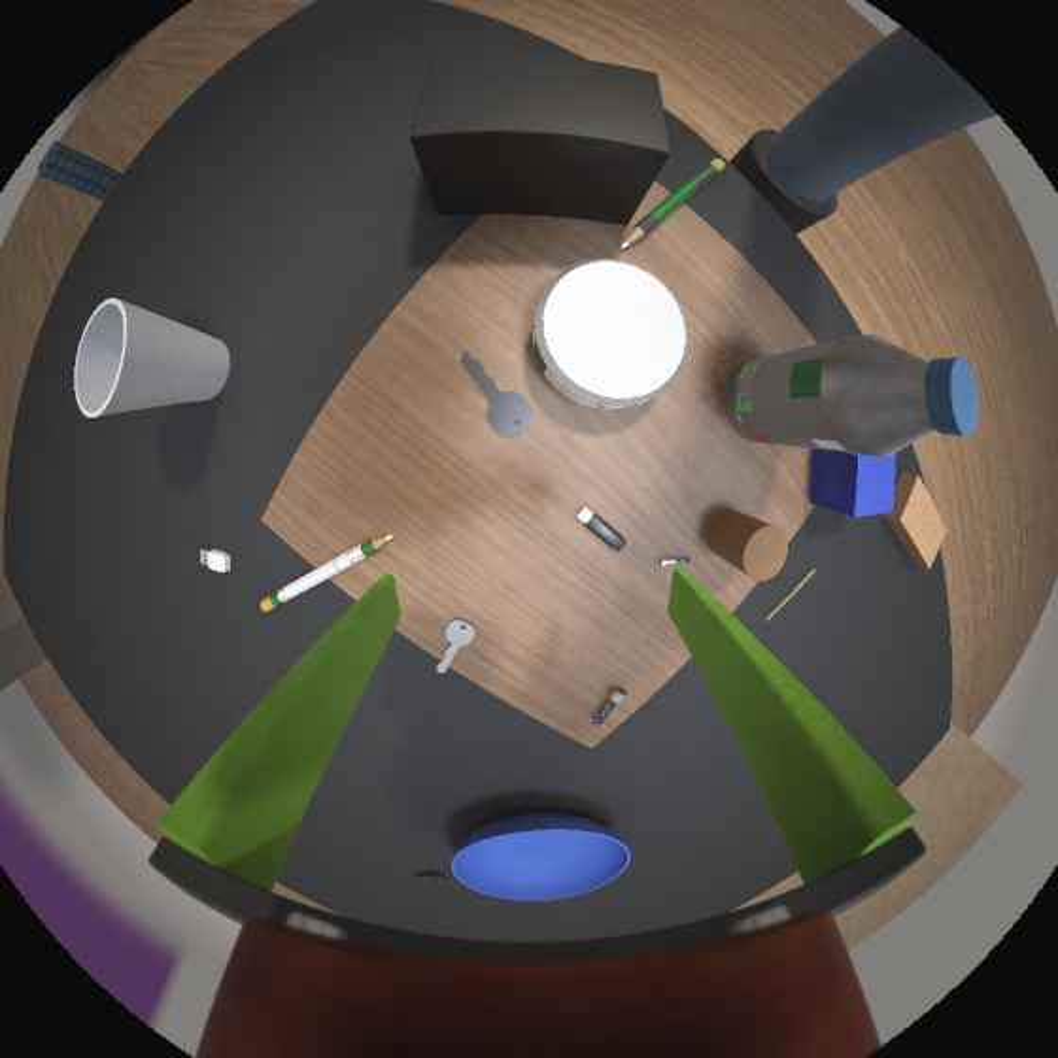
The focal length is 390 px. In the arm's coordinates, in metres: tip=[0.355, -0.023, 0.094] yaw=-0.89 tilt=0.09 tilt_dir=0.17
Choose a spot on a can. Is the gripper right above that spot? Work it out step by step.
Can: pixel (609, 333)
Spot straight below the gripper: (523, 511)
Gap right in the picture ≈ 0.046 m
Gap up in the picture ≈ 0.101 m
Picture right, in the arm's axes = (cos(yaw), sin(yaw)) = (cos(-0.89), sin(-0.89)) = (0.629, -0.777)
Picture up, in the arm's axes = (-sin(yaw), cos(yaw)) = (0.777, 0.629)
Move = gap right × picture right + gap up × picture up = 0.046 × (0.629, -0.777) + 0.101 × (0.777, 0.629) = (0.107, 0.028) m
Goal = tip + move = (0.355, -0.023) + (0.107, 0.028) = (0.462, 0.005) m
Length of the move = √(0.107² + 0.028²) = 0.111 m
Lined up (within 0.02 m)? 0.111 ≥ 0.02, so no
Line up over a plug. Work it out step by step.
Plug: pixel (601, 529)
Spot straight below the gripper: (523, 511)
Gap right in the picture ≈ 0.047 m
Gap up in the picture ≈ -0.011 m
Picture right, in the arm's axes = (cos(yaw), sin(yaw)) = (cos(-0.89), sin(-0.89)) = (0.629, -0.777)
Picture up, in the arm's axes = (-sin(yaw), cos(yaw)) = (0.777, 0.629)
Move = gap right × picture right + gap up × picture up = 0.047 × (0.629, -0.777) + (-0.011) × (0.777, 0.629) = (0.021, -0.043) m
Goal = tip + move = (0.355, -0.023) + (0.021, -0.043) = (0.376, -0.066) m
Length of the move = √(0.021² + (-0.043)²) = 0.048 m
Lined up to begin with (within 0.02 m)? 0.048 ≥ 0.02, so no
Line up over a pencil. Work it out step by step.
Pencil: pixel (324, 573)
Spot straight below the gripper: (523, 511)
Gap right in the picture ≈ -0.134 m
Gap up in the picture ≈ -0.035 m
Picture right, in the arm's axes = (cos(yaw), sin(yaw)) = (cos(-0.89), sin(-0.89)) = (0.629, -0.777)
Picture up, in the arm's axes = (-sin(yaw), cos(yaw)) = (0.777, 0.629)
Move = gap right × picture right + gap up × picture up = -0.134 × (0.629, -0.777) + (-0.035) × (0.777, 0.629) = (-0.111, 0.082) m
Goal = tip + move = (0.355, -0.023) + (-0.111, 0.082) = (0.244, 0.059) m
Length of the move = √((-0.111)² + 0.082²) = 0.138 m
Lined up to begin with (within 0.02 m)? 0.138 ≥ 0.02, so no
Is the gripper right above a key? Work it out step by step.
Key: pixel (501, 403)
Spot straight below the gripper: (523, 511)
Gap right in the picture ≈ -0.011 m
Gap up in the picture ≈ 0.066 m
Picture right, in the arm's axes = (cos(yaw), sin(yaw)) = (cos(-0.89), sin(-0.89)) = (0.629, -0.777)
Picture up, in the arm's axes = (-sin(yaw), cos(yaw)) = (0.777, 0.629)
Move = gap right × picture right + gap up × picture up = -0.011 × (0.629, -0.777) + 0.066 × (0.777, 0.629) = (0.044, 0.050) m
Goal = tip + move = (0.355, -0.023) + (0.044, 0.050) = (0.399, 0.027) m
Length of the move = √(0.044² + 0.050²) = 0.067 m
Lined up (within 0.02 m)? 0.067 ≥ 0.02, so no
